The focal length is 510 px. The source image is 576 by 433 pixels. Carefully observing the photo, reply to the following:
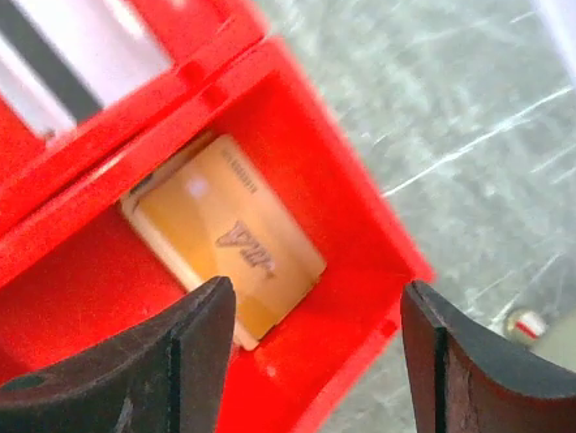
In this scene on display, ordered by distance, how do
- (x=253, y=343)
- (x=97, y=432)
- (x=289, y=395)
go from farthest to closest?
(x=253, y=343), (x=289, y=395), (x=97, y=432)

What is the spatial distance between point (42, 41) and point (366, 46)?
17.4cm

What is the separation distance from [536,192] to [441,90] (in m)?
0.115

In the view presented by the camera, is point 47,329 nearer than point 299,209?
Yes

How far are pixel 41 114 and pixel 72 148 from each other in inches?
2.87

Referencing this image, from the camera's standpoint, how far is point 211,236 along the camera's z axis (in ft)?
0.783

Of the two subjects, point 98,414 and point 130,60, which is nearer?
point 98,414

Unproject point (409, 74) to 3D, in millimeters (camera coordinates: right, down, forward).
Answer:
(77, -89, 318)

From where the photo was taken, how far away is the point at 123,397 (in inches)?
2.83

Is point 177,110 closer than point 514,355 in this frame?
No

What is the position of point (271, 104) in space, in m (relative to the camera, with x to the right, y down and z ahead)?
(-0.006, -0.043, 0.202)

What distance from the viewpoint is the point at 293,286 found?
25.8 cm

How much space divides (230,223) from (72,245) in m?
0.067

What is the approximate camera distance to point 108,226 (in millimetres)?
227

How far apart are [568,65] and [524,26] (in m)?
0.059

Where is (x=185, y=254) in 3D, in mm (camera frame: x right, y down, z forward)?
(-45, 17, 233)

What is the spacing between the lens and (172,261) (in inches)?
9.14

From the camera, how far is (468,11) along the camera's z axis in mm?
345

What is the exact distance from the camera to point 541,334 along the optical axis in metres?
0.310

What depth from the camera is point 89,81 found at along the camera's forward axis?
0.215 metres

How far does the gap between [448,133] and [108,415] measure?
1.002 ft

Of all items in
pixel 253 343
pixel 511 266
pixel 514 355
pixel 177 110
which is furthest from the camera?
pixel 511 266

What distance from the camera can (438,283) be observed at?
0.320 metres
